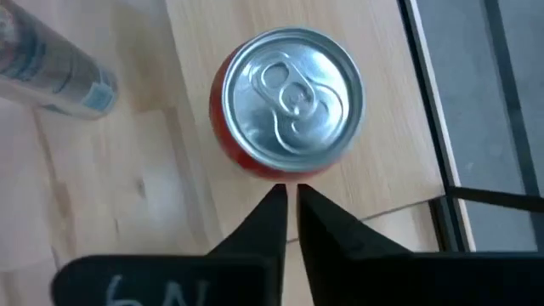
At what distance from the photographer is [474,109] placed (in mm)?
1243

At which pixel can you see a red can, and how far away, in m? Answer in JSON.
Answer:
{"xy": [289, 94], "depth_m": 0.104}

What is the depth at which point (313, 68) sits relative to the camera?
106mm

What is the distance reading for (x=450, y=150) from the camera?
11.33 inches

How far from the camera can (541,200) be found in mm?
166

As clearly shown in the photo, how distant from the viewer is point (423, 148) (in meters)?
0.241

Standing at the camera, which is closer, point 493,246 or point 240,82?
point 240,82

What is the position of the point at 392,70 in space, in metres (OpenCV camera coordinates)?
(0.107, -0.070, 0.240)

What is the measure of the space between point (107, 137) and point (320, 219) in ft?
0.792

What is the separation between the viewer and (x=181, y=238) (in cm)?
25.6

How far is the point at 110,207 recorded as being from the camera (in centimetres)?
24.9

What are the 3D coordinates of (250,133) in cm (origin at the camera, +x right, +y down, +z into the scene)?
(-0.7, -0.6, 10.2)

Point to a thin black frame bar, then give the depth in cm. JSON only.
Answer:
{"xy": [425, 81], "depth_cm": 27.3}

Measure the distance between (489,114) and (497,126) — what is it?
0.069 m

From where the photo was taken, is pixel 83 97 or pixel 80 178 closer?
pixel 83 97

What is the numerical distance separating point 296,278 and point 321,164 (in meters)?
0.204

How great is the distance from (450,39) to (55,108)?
4.933ft

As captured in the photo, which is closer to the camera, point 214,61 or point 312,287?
point 312,287

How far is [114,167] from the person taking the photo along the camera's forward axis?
0.250 m
